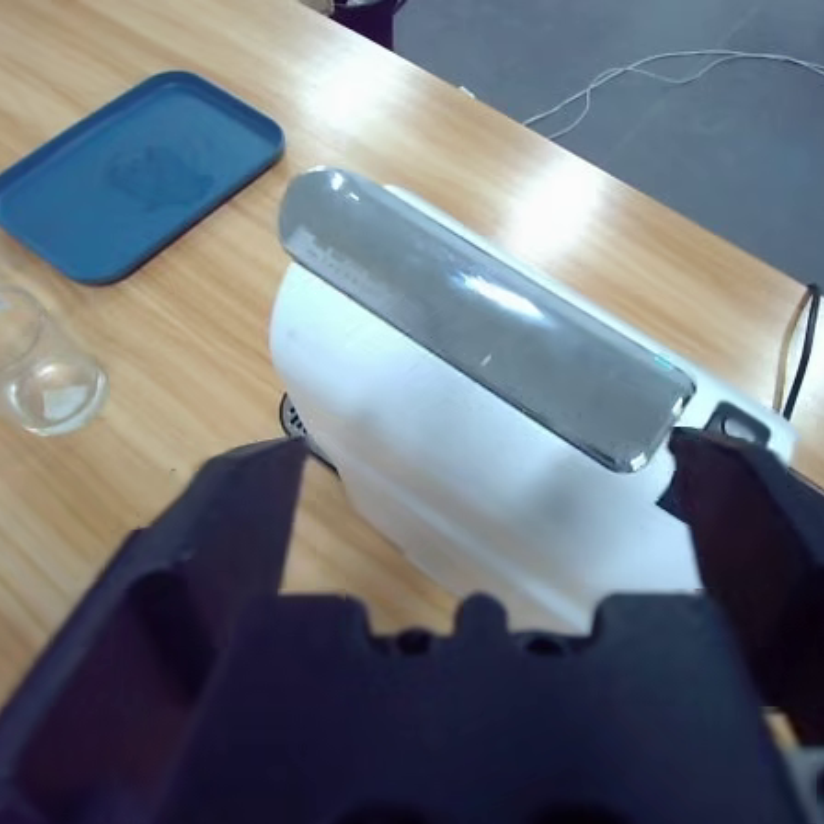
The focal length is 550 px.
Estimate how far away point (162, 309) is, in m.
0.44
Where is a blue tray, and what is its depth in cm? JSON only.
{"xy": [118, 184], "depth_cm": 48.2}
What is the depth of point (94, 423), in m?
0.40
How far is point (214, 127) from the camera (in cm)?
51.6
